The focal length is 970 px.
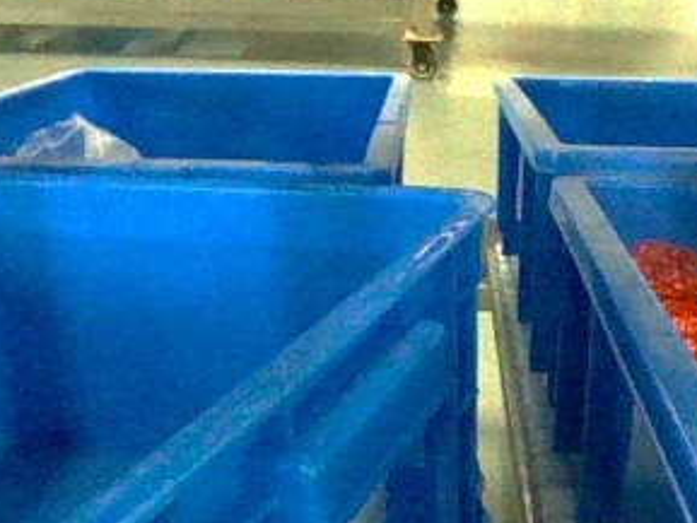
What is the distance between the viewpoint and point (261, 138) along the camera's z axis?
3.313ft

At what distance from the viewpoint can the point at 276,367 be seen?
0.248m

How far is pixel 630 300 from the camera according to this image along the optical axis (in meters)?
0.350

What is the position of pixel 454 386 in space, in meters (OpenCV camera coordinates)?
(0.041, 0.048, 0.365)

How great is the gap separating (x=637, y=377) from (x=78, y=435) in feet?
1.176

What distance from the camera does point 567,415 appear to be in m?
0.552

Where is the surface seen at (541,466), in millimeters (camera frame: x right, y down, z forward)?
(117, 125, 570)

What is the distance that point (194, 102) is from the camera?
1006mm

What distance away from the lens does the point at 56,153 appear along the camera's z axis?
0.793 metres

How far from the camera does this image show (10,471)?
540 millimetres

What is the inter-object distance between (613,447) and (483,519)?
0.234 feet

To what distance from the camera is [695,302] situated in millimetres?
507

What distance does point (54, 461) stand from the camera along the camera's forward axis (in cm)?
54.3

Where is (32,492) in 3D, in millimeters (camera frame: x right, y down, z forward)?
(-169, 125, 517)
